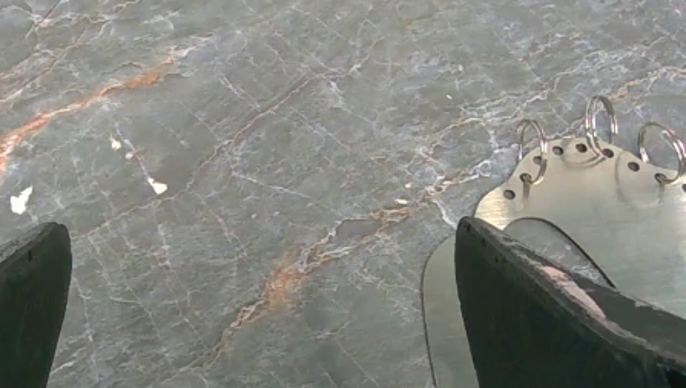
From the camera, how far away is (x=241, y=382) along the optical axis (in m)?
0.200

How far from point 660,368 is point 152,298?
162 millimetres

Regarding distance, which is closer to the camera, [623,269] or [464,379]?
[464,379]

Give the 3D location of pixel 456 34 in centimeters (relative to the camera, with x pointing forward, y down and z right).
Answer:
(27.6, -6.6, 4.6)

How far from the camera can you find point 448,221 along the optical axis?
0.234m

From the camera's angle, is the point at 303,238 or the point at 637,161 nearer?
the point at 303,238

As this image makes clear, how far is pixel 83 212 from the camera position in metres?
0.220

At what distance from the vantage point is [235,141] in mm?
240

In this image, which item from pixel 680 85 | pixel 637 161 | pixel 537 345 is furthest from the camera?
pixel 680 85

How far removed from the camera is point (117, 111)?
24.0cm

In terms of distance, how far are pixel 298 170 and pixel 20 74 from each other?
0.116 meters

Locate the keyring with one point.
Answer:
(640, 229)

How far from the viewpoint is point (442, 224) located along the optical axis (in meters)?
0.233

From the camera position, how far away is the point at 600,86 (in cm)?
27.0

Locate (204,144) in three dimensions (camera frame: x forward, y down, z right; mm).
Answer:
(238, -18, -51)

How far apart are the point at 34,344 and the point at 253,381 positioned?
8.9cm

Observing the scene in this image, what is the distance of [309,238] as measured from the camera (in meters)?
0.225
